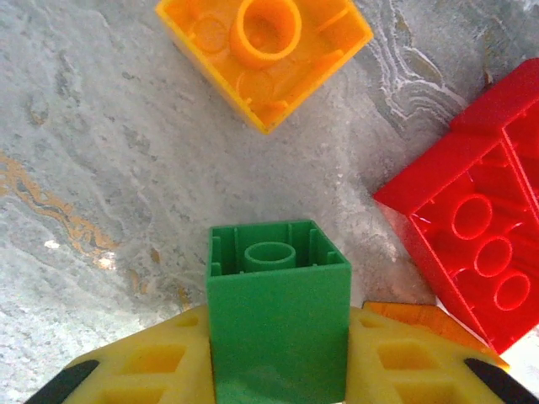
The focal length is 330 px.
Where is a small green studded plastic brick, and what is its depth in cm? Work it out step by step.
Position in the image: (278, 285)
Edges: (210, 312), (349, 312)
Apparent size = 349 - 210 = 139 px
True size ≈ 3.0 cm
Distance = focal length * true size / apparent size = 330 * 3.0 / 139 = 7.1 cm
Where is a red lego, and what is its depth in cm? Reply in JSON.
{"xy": [461, 208], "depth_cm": 9.1}
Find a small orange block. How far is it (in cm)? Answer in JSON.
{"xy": [238, 39], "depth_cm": 6.8}
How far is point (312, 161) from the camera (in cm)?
9.8
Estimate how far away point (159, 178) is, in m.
0.090
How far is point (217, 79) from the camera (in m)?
0.066
